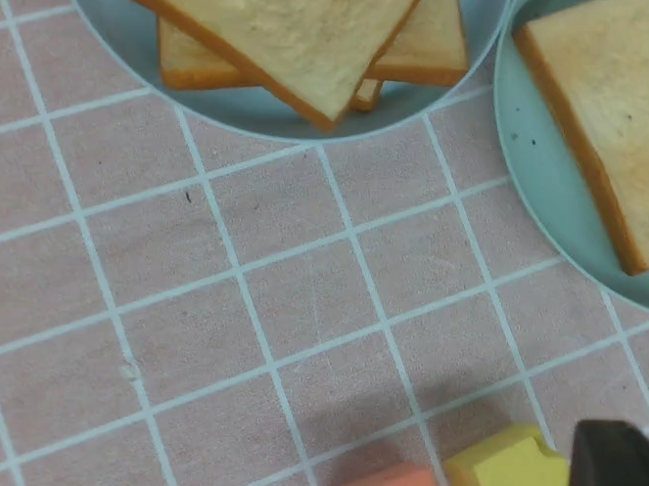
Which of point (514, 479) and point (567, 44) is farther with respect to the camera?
point (567, 44)

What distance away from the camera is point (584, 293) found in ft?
1.217

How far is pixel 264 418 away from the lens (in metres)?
0.340

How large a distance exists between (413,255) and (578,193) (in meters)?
0.079

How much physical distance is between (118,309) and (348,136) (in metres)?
0.111

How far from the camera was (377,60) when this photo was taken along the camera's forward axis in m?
0.331

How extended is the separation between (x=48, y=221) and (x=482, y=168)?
176 mm

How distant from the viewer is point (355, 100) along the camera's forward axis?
1.159ft

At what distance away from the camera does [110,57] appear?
0.358 m

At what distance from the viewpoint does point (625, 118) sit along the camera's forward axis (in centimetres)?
36.6

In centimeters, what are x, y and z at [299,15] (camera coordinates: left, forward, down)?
(0.9, 32.1, -8.2)

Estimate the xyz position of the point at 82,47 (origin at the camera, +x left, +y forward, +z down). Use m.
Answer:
(0.095, 0.357, -0.077)

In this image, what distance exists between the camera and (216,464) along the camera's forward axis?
13.15 inches

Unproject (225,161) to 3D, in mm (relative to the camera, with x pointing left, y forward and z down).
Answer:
(39, 357, -32)

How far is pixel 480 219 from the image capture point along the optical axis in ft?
1.213

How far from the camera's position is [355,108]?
0.359 meters

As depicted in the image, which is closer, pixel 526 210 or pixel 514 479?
pixel 514 479

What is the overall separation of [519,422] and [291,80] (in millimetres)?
164

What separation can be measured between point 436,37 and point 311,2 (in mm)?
52

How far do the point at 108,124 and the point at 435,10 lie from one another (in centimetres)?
13.5
